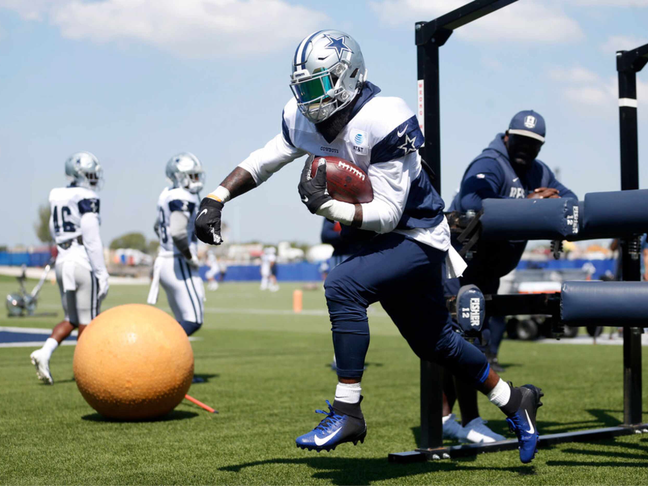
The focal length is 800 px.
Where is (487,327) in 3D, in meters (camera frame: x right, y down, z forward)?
(1.20, 0.62, 5.93)

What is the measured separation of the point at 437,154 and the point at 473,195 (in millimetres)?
599

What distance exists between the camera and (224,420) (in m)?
6.08

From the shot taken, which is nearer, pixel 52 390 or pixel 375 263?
pixel 375 263

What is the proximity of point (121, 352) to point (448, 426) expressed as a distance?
2.37 meters

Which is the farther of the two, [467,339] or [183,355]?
[183,355]

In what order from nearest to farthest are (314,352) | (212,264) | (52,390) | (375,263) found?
(375,263)
(52,390)
(314,352)
(212,264)

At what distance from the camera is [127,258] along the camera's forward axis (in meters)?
78.9

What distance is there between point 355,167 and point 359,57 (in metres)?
0.57

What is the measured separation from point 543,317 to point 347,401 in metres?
10.5

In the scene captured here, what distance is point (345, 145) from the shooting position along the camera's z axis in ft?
13.0

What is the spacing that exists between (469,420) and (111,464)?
239 centimetres

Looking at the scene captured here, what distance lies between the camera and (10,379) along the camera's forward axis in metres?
8.25

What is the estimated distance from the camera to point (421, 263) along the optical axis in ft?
13.1

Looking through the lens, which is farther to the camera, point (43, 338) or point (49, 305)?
point (49, 305)

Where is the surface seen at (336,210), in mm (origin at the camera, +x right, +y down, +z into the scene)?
(58, -148, 3701)

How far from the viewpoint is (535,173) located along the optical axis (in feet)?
18.9

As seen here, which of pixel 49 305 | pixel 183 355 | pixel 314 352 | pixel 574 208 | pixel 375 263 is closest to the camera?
pixel 375 263

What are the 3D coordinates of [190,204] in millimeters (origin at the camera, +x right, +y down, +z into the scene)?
(-1386, -400, 8353)

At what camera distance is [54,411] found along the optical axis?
6359 mm

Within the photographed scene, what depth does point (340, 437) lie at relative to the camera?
3678 millimetres

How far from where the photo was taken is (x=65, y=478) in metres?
4.14

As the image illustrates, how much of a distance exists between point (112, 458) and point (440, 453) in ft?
6.32
